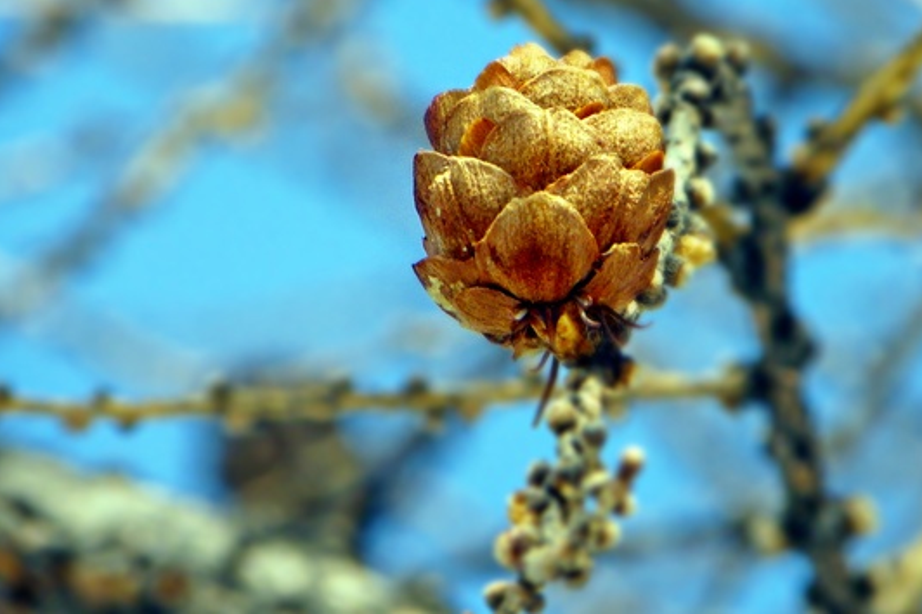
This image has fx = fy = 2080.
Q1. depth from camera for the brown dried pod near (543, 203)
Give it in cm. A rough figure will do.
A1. approx. 18 centimeters

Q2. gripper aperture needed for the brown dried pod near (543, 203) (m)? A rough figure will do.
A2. approx. 0.02 meters

